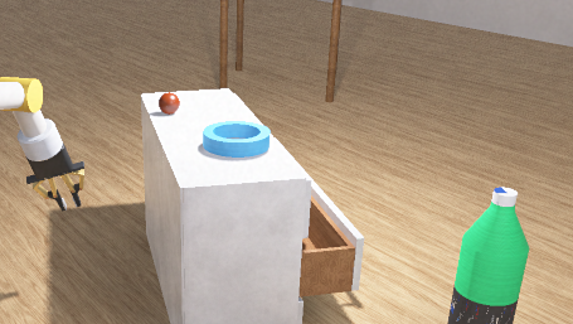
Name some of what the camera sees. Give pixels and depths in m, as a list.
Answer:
- bottle (485, 296): 1.000 m

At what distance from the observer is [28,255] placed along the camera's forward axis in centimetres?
135.7

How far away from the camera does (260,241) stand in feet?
3.303

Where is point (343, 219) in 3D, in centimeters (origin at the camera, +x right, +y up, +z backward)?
(9.0, -9.4, -112.3)

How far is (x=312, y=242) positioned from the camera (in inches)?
48.68

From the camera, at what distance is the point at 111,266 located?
1.335 m

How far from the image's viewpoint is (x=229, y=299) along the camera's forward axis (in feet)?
3.372

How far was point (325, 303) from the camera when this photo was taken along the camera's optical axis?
126.2cm

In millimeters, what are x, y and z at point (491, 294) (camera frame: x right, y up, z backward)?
(284, -186, -997)

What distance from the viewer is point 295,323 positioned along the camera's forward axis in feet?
3.545

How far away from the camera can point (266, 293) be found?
1.043m

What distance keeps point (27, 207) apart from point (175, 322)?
0.656m
